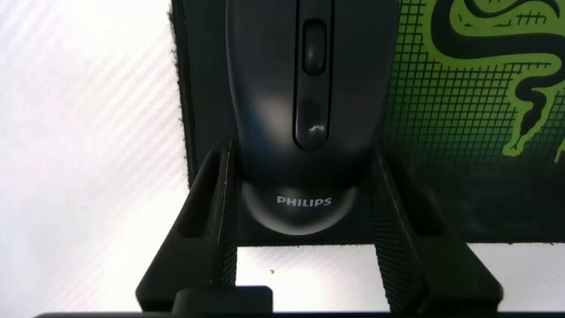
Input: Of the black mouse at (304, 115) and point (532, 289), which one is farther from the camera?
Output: Point (532, 289)
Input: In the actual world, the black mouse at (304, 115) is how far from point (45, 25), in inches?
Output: Around 4.4in
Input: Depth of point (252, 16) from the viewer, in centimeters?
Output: Around 8.5cm
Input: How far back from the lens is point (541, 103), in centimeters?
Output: Around 13.2cm
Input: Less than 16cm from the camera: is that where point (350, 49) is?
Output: Yep
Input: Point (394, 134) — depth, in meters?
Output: Around 0.136m
